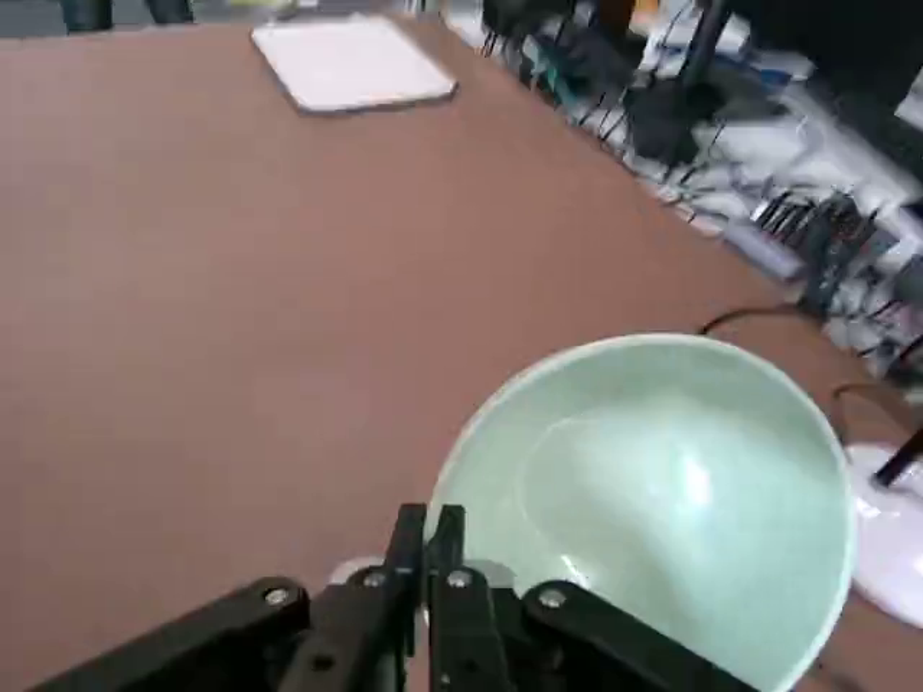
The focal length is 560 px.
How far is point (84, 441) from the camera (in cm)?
39.5
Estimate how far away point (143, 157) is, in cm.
64.3
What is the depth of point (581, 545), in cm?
18.4
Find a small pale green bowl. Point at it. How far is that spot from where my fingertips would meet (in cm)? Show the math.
Where the fingertips would meet: pixel (434, 535), depth ≈ 15.6 cm
Small pale green bowl: pixel (658, 472), depth ≈ 17.9 cm
Forward = object depth - fingertip depth = 17.9 - 15.6 = 2.3 cm
Right of the fingertips ≈ 7.0 cm
Down from the fingertips ≈ -1.3 cm
Total distance = √(forward² + right² + down²) = √(2.3² + 7.0² + (-1.3)²) = 7.5 cm
